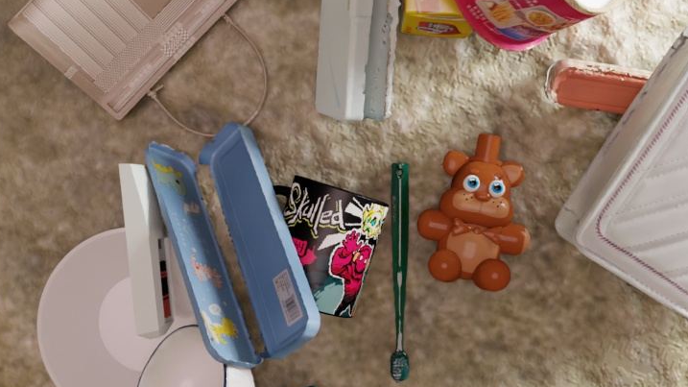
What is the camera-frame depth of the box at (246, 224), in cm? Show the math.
Opposite edges: (207, 143), (280, 358)
Actual size across the view ~ 17.9 cm
Size in pixels = sqrt((280 - 207)**2 + (358 - 143)**2) = 227 px
Focal length ~ 880 px
Depth = focal length * actual size / size in pixels = 880 * 17.9 / 227 = 69.4 cm
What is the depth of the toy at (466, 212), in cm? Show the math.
Opposite edges: (484, 133), (484, 290)
Actual size across the view ~ 13.0 cm
Size in pixels = 290 - 133 = 157 px
Depth = focal length * actual size / size in pixels = 880 * 13.0 / 157 = 72.9 cm
